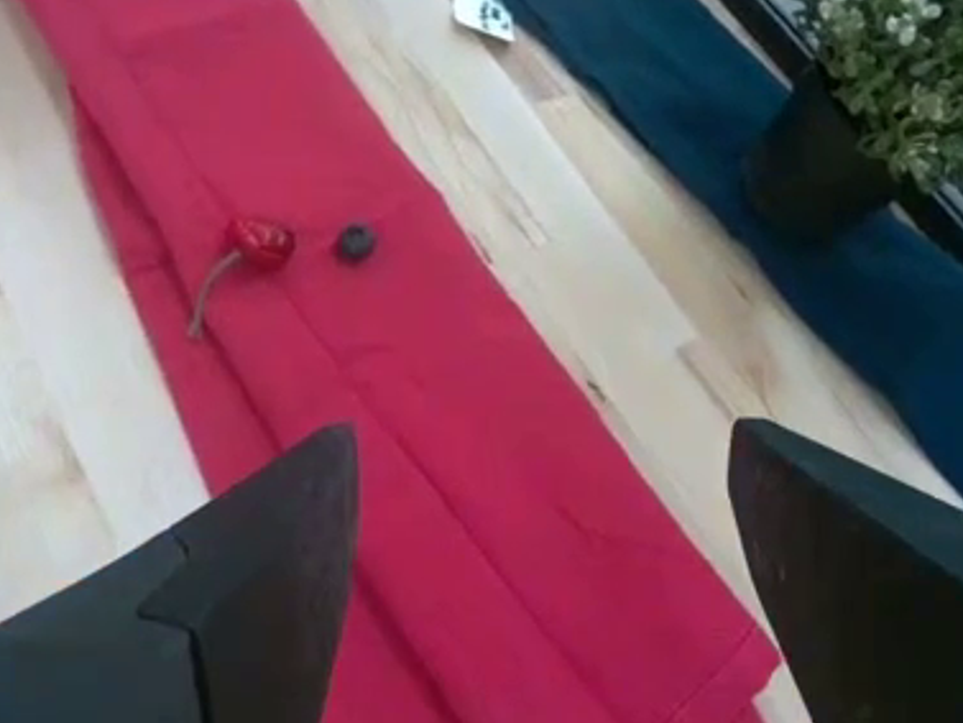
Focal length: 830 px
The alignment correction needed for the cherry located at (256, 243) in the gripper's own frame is 8.6 cm to the left and 2.7 cm down.
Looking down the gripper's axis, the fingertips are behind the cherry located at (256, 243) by 18.7 cm.
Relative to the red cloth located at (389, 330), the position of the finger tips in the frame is lower.
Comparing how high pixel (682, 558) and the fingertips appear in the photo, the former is lower.
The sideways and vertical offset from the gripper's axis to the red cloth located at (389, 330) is 4.0 cm to the left and 6.3 cm down.
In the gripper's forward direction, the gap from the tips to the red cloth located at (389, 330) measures 19.5 cm.
